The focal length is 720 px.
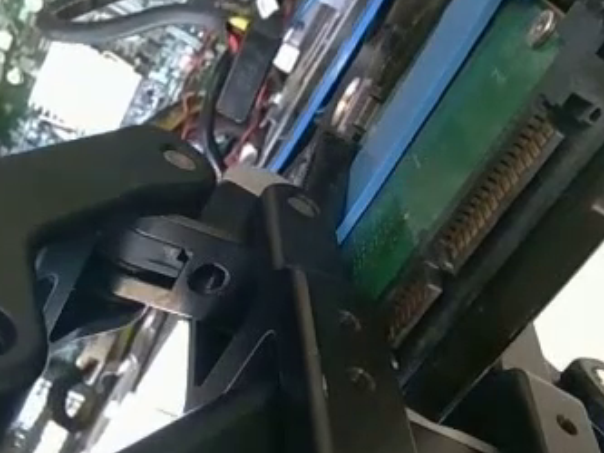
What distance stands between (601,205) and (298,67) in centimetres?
20.9

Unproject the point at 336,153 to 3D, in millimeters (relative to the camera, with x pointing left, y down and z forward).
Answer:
(-7, -16, 152)

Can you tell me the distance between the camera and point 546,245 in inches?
3.88

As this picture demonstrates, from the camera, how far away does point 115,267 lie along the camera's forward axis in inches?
4.15

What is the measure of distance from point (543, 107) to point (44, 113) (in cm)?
33.3

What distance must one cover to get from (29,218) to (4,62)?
321 millimetres

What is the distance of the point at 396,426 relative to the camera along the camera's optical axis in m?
0.08

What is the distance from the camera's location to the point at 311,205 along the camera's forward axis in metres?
0.12

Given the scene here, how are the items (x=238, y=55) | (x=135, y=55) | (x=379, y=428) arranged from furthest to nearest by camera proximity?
(x=135, y=55)
(x=238, y=55)
(x=379, y=428)

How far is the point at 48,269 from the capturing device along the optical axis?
9.4 cm

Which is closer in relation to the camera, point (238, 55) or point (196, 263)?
point (196, 263)

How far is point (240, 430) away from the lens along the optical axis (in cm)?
7.9

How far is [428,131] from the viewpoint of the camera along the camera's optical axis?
4.79 inches

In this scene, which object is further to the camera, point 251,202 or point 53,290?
point 251,202

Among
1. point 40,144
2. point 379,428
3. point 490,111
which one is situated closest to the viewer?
point 379,428

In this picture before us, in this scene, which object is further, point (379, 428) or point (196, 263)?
point (196, 263)

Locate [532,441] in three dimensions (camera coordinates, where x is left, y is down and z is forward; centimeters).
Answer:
(-2.9, 2.7, 9.0)

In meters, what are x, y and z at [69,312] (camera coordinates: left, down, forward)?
(0.031, 0.012, 0.100)

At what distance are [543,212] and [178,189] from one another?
0.05 m

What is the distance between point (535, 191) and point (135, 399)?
0.733 ft

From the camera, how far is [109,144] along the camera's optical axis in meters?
0.11

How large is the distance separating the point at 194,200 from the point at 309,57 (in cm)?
17.5

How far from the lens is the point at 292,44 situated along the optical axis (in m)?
0.29
